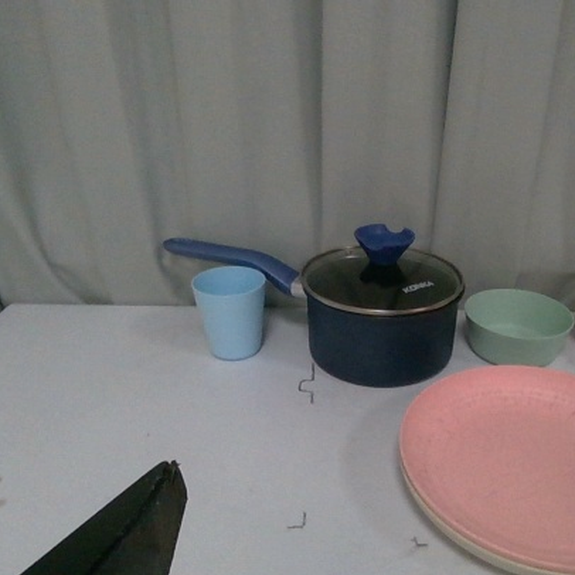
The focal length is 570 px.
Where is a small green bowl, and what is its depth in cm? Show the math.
Pixel: (526, 340)
Edge pixels: (466, 324), (570, 330)
Span in the image = sqrt((570 - 466)^2 + (330 - 324)^2) = 104 px
Real span: about 11.3 cm
Distance = focal length * real span / span in the image = 570 * 11.3 / 104 = 61.9 cm
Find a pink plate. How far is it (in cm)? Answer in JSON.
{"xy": [528, 460], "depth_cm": 46.6}
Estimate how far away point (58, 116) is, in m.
0.573
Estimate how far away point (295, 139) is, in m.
0.588
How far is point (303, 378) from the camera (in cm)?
58.7
